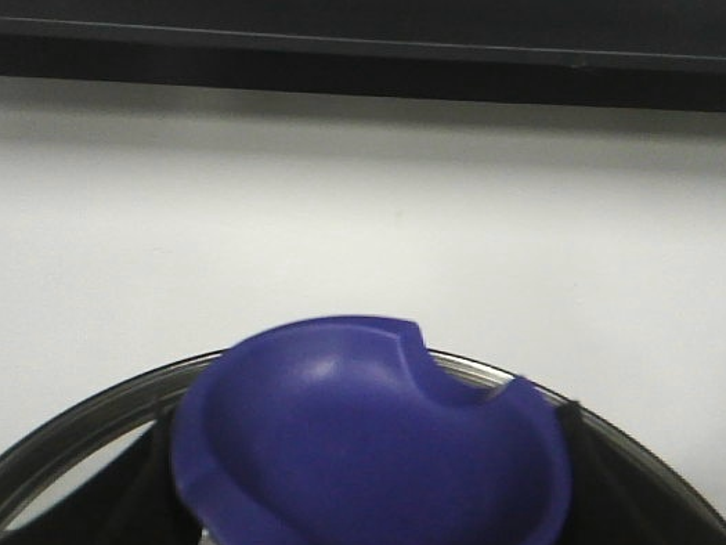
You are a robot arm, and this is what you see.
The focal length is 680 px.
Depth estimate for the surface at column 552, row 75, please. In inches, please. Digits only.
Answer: 10.6
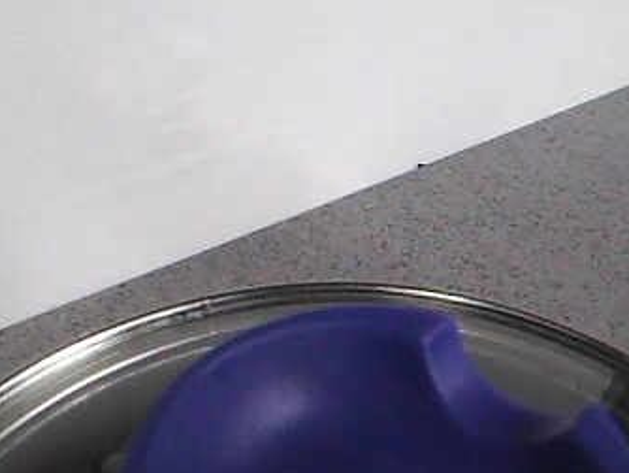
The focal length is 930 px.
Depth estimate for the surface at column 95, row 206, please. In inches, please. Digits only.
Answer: 15.1
